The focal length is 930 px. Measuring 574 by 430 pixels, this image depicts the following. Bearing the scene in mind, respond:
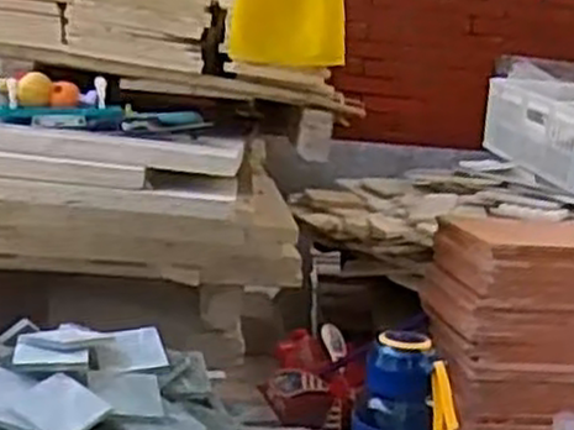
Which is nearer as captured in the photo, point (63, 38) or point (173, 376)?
point (173, 376)

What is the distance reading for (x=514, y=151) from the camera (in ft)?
5.923

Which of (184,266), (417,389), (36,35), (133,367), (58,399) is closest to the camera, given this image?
(58,399)

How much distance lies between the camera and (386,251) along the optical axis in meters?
1.540

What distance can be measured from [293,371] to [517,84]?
2.475 feet

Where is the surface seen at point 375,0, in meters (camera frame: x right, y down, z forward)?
(0.258, -0.617, 2.691)

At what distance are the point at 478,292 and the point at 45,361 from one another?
0.613 meters

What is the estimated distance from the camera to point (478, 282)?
3.662 ft

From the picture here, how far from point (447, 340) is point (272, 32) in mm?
475

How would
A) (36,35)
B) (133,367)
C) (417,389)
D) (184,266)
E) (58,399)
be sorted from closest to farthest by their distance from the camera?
(58,399), (133,367), (417,389), (36,35), (184,266)

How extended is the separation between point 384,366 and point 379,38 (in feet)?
6.408

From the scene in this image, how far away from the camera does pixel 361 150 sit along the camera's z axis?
2808mm

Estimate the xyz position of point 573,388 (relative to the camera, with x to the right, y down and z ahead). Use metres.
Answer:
(0.357, 0.216, 1.130)

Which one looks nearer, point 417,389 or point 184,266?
point 417,389

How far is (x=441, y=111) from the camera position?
2.759 m

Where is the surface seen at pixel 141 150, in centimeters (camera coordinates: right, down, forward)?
(-14.6, -6.5, 95.4)

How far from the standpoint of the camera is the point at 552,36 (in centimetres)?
269.7

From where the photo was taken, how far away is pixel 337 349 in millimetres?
1438

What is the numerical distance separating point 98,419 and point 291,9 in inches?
21.17

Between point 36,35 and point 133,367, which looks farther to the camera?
point 36,35

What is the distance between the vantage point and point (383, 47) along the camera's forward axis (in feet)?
8.962

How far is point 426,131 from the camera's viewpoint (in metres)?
2.776

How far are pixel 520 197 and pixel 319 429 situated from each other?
561mm
